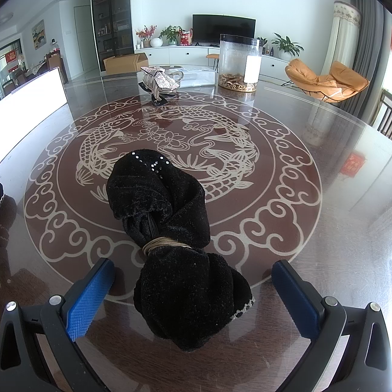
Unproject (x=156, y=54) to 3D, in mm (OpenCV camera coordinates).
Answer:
(-599, -2239, 2236)

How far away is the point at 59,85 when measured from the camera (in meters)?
0.293

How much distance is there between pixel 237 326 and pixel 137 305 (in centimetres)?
6.0

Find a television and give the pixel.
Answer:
[224,26]

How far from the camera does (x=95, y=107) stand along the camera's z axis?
28.4cm

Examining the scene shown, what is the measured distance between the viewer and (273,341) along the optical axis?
80mm

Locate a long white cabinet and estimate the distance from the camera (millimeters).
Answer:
[189,54], 2156 millimeters

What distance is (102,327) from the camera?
0.084m

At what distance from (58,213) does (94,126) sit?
156 mm

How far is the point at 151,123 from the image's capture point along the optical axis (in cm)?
22.9

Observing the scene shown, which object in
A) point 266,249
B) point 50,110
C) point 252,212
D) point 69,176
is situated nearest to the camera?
point 266,249

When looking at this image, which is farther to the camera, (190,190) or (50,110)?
(50,110)

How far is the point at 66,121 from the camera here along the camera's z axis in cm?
26.1

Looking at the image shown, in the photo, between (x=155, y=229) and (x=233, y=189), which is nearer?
(x=155, y=229)

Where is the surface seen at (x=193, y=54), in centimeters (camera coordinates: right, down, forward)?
(-2.5, -207.6, 214.7)

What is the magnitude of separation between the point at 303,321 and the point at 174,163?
16.2 cm

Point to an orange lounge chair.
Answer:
(328, 80)

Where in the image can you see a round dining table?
(340, 217)

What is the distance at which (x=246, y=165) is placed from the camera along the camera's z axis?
178 millimetres

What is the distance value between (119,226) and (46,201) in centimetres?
10.0

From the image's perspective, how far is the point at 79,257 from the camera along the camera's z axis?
0.113 m
